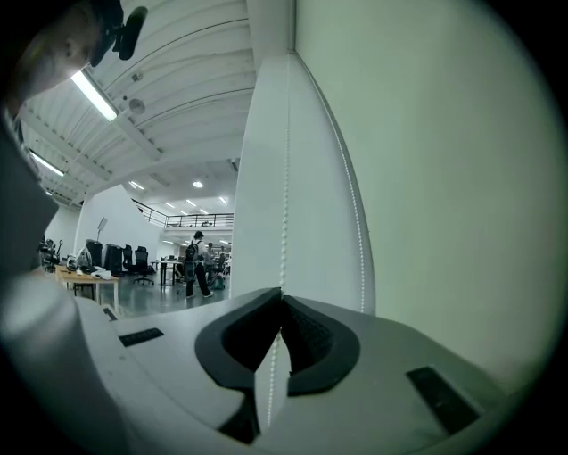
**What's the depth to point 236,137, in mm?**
1430 millimeters.

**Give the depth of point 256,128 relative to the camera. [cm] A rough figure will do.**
28 centimeters.

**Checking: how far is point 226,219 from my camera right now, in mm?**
3575 millimeters.

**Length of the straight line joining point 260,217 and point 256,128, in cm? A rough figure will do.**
23 centimeters.

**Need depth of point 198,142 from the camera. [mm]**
1394 millimeters.

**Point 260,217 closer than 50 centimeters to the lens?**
Yes.

